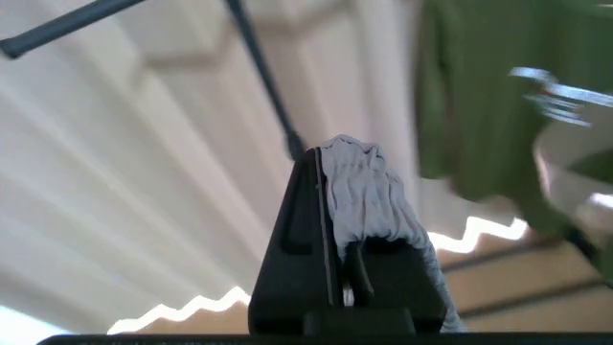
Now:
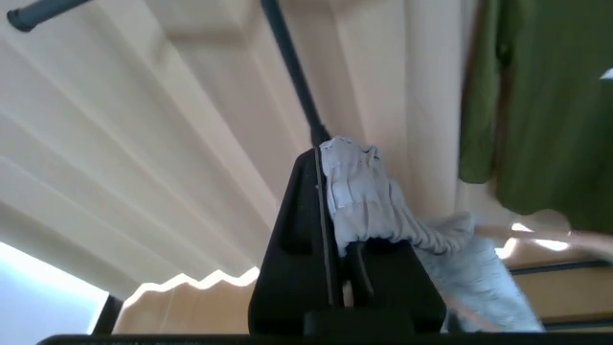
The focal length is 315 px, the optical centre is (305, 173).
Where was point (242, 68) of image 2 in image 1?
[217, 89]
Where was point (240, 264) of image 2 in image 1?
[223, 285]
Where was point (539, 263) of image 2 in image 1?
[499, 248]
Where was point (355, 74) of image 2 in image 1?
[319, 89]
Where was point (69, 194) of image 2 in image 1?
[41, 228]
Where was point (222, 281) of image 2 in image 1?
[201, 309]
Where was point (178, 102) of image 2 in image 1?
[156, 125]
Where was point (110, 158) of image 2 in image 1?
[86, 187]
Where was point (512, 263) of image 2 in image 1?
[477, 251]
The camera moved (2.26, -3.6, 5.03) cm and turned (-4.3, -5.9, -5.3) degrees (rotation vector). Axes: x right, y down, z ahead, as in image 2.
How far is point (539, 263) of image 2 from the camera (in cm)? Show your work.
In image 1: (499, 248)
Lens distortion: small
With the camera's turn undone = (499, 248) rotated by (4.3, 5.9, 5.3) degrees = (535, 248)
Disparity in y = 248 - 263 = -15 px
Pixels from centre = 248 - 173 = 75 px
Depth = (focal length * move down - pixels from centre * move ahead) / disparity = (315 * (-3.6) - 75 * 5.03) / (-15) = (-1134 - 377.25) / (-15) = -1511.25 / (-15) = 100.8 cm
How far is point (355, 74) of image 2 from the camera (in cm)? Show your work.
In image 1: (319, 89)
Lens distortion: small
With the camera's turn undone = (319, 89) rotated by (4.3, 5.9, 5.3) degrees = (362, 65)
Disparity in y = 65 - 74 = -9 px, too small to triangulate
Estimated depth ~ 66.7 cm
